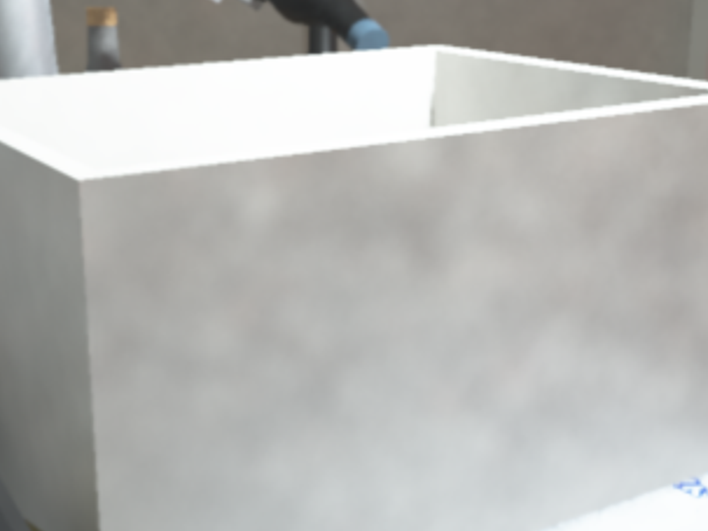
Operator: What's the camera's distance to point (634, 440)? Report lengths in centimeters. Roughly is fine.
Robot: 66 cm
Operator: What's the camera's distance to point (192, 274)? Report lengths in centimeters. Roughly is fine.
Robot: 48 cm
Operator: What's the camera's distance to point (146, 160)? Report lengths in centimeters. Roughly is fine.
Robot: 77 cm
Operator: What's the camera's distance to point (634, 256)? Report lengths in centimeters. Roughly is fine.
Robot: 62 cm
